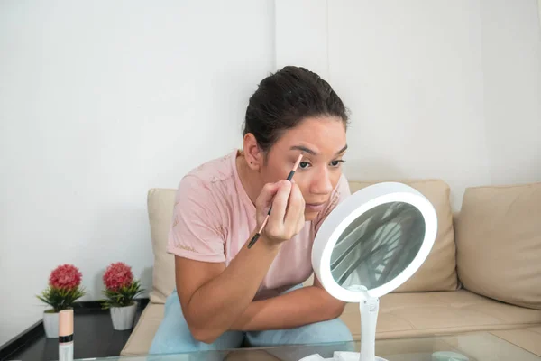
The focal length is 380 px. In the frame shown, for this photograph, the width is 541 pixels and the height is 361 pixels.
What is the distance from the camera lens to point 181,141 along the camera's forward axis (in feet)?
5.19

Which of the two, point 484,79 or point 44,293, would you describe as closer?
point 44,293

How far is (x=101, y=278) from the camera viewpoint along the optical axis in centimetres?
153

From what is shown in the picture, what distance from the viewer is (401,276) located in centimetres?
58

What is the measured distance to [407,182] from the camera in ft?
4.77

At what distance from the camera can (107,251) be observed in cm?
153

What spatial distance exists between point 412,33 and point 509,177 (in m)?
0.74

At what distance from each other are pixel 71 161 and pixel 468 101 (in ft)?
5.61

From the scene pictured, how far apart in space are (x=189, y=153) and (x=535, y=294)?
1.27 m

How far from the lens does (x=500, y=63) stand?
1.61 meters

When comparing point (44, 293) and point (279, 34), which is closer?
point (44, 293)

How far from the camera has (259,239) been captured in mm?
604

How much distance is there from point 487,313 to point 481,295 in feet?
0.64

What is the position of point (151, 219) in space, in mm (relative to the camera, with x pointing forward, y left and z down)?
(1342, 416, 138)

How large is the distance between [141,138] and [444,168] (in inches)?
51.6

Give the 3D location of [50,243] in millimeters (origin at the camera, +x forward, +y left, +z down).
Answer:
(1514, 874, 248)

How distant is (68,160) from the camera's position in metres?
1.53

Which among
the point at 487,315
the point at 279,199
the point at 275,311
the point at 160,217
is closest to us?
the point at 279,199

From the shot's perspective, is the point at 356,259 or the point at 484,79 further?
the point at 484,79

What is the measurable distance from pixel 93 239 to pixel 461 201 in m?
1.58

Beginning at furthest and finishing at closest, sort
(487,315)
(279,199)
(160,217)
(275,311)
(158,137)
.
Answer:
(158,137)
(160,217)
(487,315)
(275,311)
(279,199)

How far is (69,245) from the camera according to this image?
1520mm

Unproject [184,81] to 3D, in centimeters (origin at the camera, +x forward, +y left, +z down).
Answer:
(160, 36, -41)
